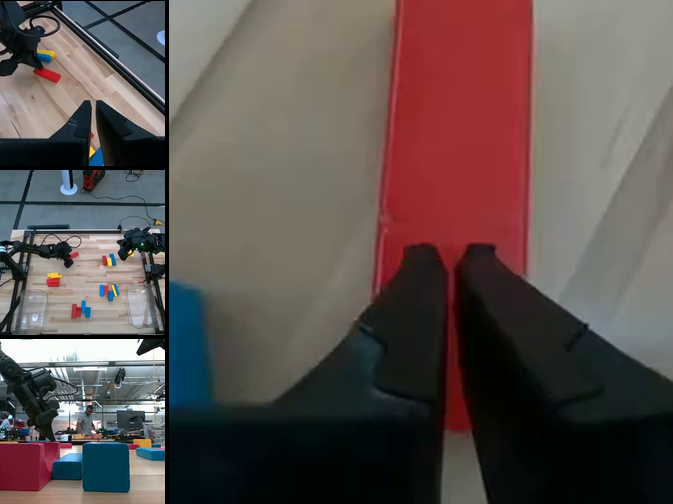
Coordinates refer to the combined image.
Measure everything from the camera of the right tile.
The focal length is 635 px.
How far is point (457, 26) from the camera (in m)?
0.129
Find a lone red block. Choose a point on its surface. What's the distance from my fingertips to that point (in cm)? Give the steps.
Where the fingertips would meet: at (451, 273), depth ≈ 11.0 cm
Lone red block: at (455, 157), depth ≈ 12.2 cm
Forward = object depth - fingertip depth = 12.2 - 11.0 = 1.2 cm
Right of the fingertips ≈ 0.2 cm
Down from the fingertips ≈ -2.0 cm
Total distance = √(forward² + right² + down²) = √(1.2² + 0.2² + (-2.0)²) = 2.3 cm
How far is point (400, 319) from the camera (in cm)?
7.6
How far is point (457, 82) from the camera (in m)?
0.126
